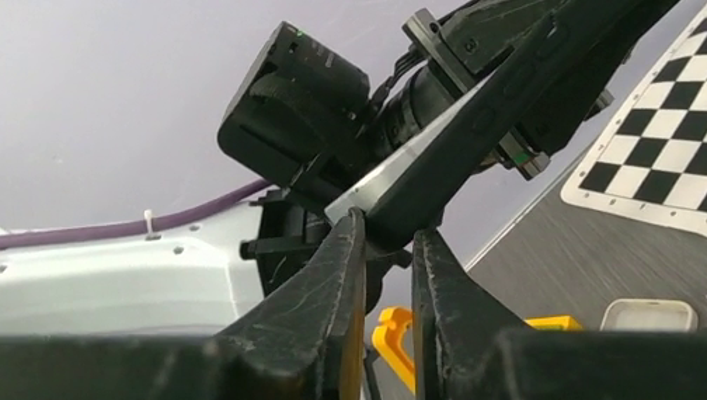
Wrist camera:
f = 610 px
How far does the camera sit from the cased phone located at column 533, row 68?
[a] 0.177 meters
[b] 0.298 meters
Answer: [a]
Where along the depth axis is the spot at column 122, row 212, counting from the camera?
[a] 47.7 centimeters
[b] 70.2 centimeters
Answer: [b]
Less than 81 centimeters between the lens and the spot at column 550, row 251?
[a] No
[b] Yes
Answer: [b]
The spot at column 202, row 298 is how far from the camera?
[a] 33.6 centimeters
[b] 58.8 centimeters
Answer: [a]
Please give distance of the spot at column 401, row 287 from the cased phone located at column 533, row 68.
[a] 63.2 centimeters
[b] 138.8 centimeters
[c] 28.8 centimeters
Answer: [a]
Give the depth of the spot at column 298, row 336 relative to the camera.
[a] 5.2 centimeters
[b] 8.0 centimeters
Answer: [b]
